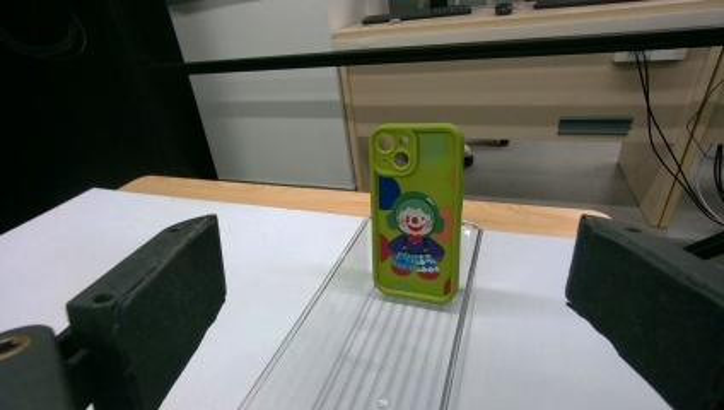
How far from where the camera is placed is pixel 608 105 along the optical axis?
1.206 meters

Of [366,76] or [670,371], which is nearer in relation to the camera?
[670,371]

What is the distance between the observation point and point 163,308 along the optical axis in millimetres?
68

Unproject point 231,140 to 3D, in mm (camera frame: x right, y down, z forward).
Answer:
(-640, -322, 1842)

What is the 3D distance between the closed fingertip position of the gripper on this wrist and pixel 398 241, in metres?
0.211

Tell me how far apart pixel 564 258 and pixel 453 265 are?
135mm

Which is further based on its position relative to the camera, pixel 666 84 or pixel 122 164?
pixel 122 164

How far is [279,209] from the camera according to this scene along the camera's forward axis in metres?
0.515

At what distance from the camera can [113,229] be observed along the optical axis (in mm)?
517

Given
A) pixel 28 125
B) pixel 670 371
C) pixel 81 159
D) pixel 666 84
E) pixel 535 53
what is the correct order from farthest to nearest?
pixel 81 159, pixel 28 125, pixel 666 84, pixel 535 53, pixel 670 371

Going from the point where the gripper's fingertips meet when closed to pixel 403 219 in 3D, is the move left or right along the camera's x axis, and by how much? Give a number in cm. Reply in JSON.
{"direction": "right", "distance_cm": 2.8}

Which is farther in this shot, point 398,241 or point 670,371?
point 398,241

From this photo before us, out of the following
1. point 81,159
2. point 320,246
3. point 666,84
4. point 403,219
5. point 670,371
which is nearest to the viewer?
point 670,371

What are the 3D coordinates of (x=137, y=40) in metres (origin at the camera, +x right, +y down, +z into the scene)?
(-0.825, -0.614, 1.363)

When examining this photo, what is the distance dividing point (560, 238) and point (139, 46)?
1.563m

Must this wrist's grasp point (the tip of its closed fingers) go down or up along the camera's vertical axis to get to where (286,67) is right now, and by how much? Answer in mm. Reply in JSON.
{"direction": "up", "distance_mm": 451}

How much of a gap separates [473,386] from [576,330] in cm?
10.0

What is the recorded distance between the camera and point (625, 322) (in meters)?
0.076

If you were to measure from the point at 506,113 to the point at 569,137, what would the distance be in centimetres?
23.4

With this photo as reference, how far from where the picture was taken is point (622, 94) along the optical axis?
117.6 centimetres

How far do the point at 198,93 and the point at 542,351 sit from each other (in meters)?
1.853

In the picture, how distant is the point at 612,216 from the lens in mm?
1452

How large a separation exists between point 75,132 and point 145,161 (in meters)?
0.293

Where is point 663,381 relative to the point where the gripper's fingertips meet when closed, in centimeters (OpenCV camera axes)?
(4.8, 2.5, -4.3)

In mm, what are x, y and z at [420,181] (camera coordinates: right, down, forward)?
(49, -19, 299)

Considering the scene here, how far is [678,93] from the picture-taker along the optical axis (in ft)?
3.665

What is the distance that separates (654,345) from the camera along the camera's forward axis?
0.071 meters
